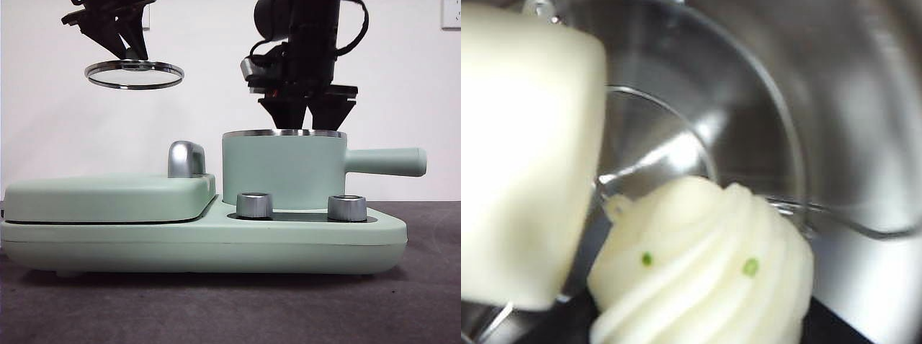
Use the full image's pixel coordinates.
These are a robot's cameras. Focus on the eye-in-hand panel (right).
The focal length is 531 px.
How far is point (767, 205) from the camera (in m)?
0.11
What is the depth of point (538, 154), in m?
0.10
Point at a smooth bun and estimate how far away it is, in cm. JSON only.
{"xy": [492, 158], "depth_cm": 9.5}
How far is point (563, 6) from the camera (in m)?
0.18
